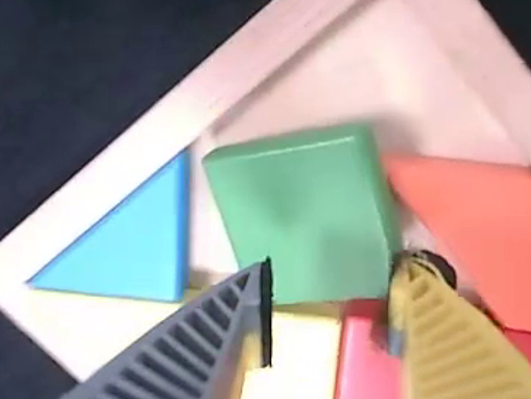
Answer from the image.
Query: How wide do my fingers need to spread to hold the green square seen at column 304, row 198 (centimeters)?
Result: I'd estimate 3.3 cm.
